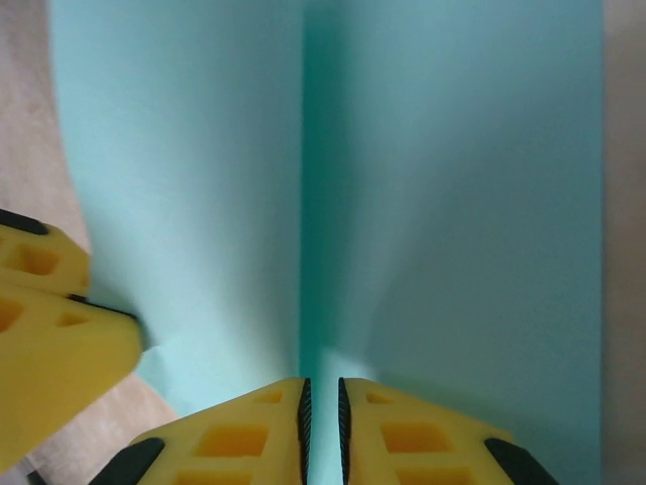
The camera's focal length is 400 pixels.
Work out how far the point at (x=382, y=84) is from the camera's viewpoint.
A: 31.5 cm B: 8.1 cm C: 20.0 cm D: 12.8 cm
B: 8.1 cm
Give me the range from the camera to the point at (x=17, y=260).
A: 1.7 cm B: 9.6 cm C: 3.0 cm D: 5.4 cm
B: 9.6 cm
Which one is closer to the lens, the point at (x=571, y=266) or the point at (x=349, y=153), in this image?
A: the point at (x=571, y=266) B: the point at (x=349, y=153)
A: the point at (x=571, y=266)
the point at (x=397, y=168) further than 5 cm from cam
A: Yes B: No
A: Yes
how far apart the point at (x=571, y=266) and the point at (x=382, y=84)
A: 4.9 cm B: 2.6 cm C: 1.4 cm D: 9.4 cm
A: 4.9 cm
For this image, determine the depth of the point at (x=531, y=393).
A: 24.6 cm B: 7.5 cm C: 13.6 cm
B: 7.5 cm
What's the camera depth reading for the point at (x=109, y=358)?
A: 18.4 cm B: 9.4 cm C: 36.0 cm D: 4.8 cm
B: 9.4 cm
